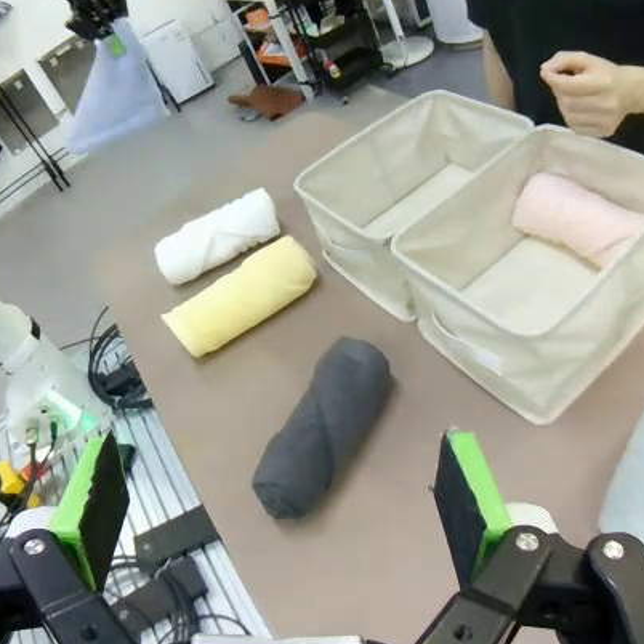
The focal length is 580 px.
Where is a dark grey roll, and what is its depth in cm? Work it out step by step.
Position in the image: (311, 450)
Edge pixels: (272, 514), (374, 348)
Apparent span = sqrt((374 - 272)^2 + (514 - 348)^2) = 195 px
Physical span: about 20.8 cm
Depth = focal length * physical span / apparent span = 580 * 20.8 / 195 = 61.9 cm
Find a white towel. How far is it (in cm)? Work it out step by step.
Position in the image: (244, 223)
Edge pixels: (158, 267), (274, 208)
Apparent span = sqrt((274 - 158)^2 + (267 - 208)^2) = 130 px
Physical span: about 21.1 cm
Depth = focal length * physical span / apparent span = 580 * 21.1 / 130 = 94.1 cm
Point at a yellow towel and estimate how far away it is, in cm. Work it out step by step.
Position in the image: (276, 274)
Edge pixels: (181, 340), (306, 254)
Apparent span = sqrt((306 - 181)^2 + (340 - 254)^2) = 152 px
Physical span: about 20.9 cm
Depth = focal length * physical span / apparent span = 580 * 20.9 / 152 = 79.8 cm
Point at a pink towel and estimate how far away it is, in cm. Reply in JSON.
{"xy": [561, 212], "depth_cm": 63.9}
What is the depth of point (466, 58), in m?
3.063
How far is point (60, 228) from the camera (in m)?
3.501
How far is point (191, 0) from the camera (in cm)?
404.2
